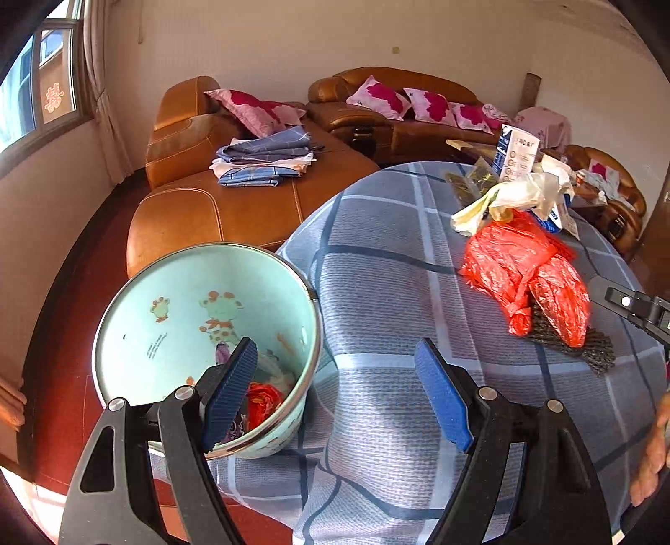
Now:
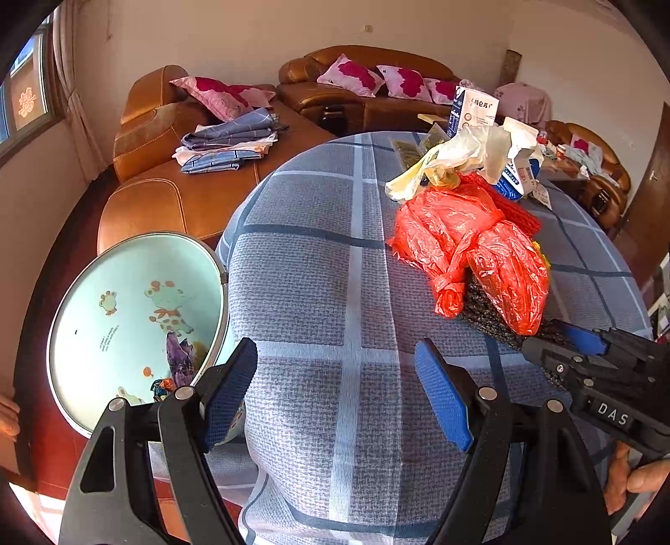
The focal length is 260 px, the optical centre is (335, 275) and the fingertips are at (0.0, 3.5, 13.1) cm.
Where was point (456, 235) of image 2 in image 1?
[521, 268]
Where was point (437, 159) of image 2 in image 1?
[500, 199]
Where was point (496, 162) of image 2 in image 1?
[548, 203]
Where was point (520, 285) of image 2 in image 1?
[570, 308]
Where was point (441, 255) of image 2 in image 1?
[510, 284]
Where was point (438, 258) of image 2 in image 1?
[508, 287]
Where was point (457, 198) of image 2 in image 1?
[518, 235]
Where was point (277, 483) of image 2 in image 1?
[371, 485]
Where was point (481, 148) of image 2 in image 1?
[540, 192]
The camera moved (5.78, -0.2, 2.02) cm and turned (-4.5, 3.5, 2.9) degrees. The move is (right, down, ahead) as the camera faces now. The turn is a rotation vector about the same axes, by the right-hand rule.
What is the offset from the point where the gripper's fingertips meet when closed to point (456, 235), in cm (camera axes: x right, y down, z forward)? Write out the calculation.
In image 1: (521, 268)
Lens distortion: too large to triangulate
Estimated depth ≈ 16.9 cm
Right of the camera ≈ 8.7 cm
Down from the camera ≈ -2.8 cm
Offset = (right, down, depth) - fingertips = (8.7, -2.8, 16.9) - (0.0, 3.5, 13.1) = (8.7, -6.3, 3.8) cm
If I closed now, would that point be between the fingertips? no
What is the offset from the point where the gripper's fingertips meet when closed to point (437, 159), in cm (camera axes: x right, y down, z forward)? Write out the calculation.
In image 1: (500, 199)
Lens distortion: too large to triangulate
Estimated depth ≈ 18.3 cm
Right of the camera ≈ 8.2 cm
Down from the camera ≈ -9.3 cm
Offset = (right, down, depth) - fingertips = (8.2, -9.3, 18.3) - (0.0, 3.5, 13.1) = (8.2, -12.8, 5.2) cm
If I closed now, would that point be between the fingertips? no
